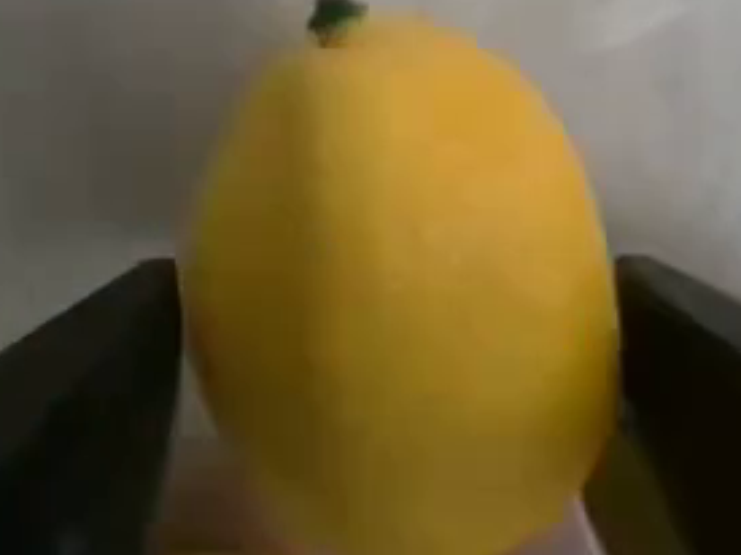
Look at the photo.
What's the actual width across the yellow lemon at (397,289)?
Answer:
Approximately 2.0 inches.
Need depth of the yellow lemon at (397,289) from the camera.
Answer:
I'd say 3.4 inches.
